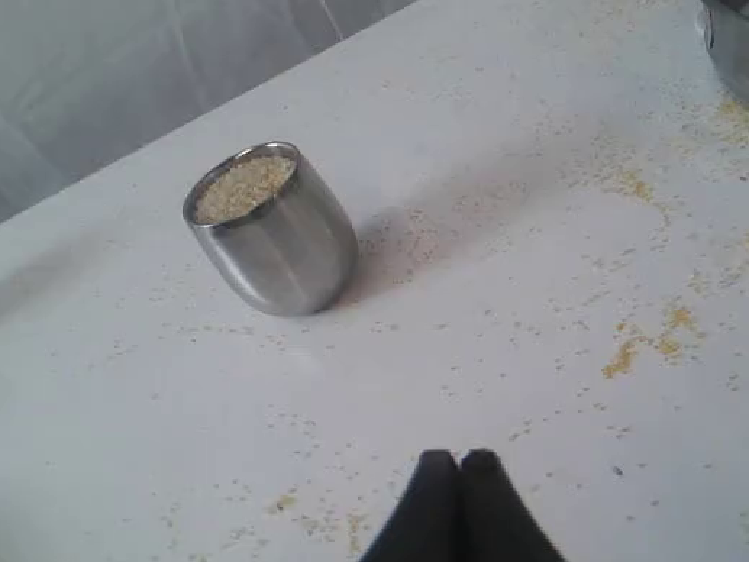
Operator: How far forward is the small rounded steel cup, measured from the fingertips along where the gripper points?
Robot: 9 in
